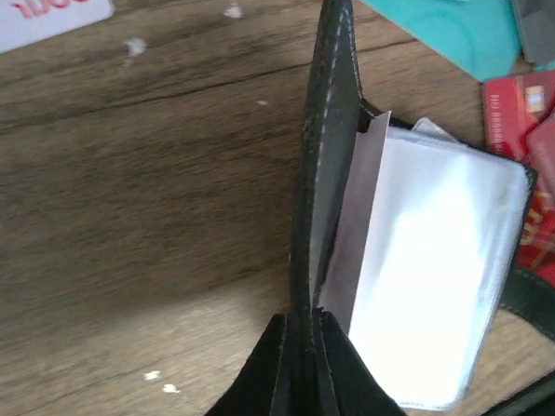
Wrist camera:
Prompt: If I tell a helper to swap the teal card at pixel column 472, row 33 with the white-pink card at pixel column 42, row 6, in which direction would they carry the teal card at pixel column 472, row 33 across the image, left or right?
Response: left

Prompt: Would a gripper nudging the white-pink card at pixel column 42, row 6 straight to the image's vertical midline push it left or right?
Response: right

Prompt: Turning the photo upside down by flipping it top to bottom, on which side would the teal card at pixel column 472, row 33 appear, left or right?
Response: right

